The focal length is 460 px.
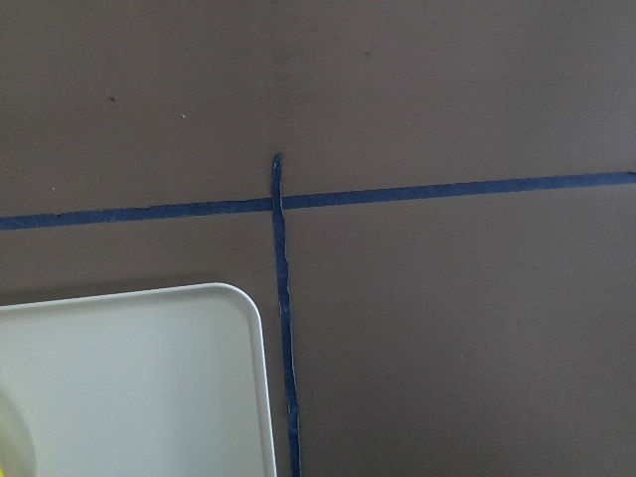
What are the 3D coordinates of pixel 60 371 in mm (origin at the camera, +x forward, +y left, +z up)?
(355, 199, -100)

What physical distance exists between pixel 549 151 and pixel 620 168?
0.063 m

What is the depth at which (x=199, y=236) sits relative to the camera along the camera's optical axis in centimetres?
35.9

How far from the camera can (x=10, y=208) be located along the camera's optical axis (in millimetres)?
348

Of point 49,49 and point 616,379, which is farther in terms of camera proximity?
point 616,379

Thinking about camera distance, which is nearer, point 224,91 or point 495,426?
point 224,91

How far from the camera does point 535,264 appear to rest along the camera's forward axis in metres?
0.379

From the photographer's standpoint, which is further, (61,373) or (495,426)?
(495,426)

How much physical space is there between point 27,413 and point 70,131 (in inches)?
8.63

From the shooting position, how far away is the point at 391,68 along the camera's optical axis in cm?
36.2

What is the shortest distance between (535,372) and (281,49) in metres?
0.332

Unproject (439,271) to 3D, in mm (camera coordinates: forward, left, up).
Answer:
(374, -98, -25)

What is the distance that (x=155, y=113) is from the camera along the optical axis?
1.155 ft

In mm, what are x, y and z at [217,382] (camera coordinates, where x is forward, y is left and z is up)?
(363, 80, -111)

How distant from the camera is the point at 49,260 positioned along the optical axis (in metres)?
0.352

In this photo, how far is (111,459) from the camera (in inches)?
14.22

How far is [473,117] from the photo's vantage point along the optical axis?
0.369 metres

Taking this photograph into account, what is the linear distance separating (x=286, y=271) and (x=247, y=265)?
0.101 ft

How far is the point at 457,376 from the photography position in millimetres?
379

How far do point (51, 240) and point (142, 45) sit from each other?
0.164m

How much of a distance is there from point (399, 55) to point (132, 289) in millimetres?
277
